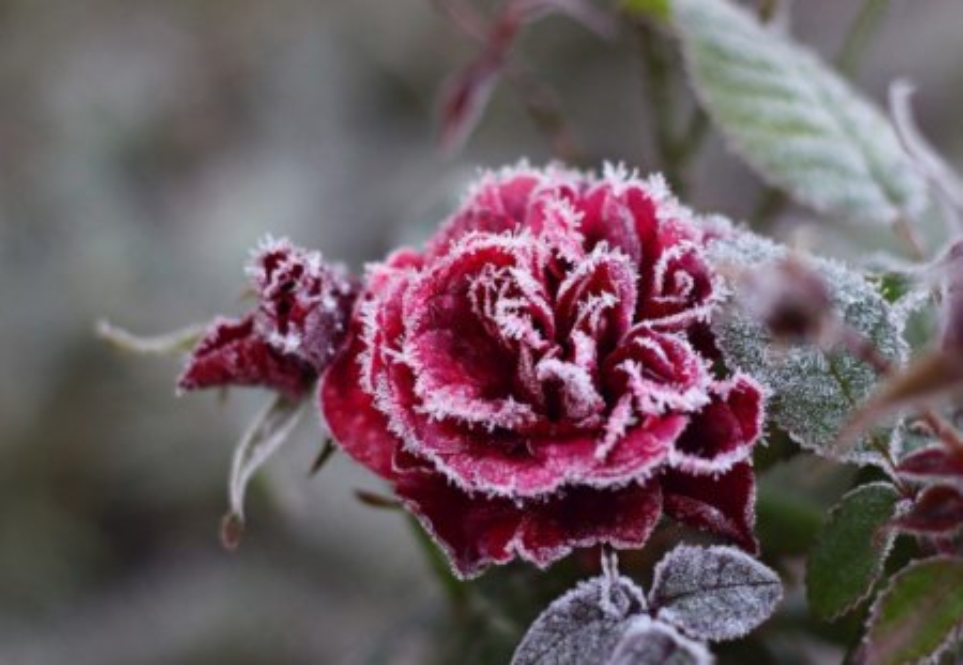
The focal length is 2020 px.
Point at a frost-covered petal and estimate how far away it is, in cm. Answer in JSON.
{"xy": [542, 458], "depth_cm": 25.4}
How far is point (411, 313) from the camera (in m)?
0.265
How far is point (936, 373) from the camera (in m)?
0.211
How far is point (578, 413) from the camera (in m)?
0.256
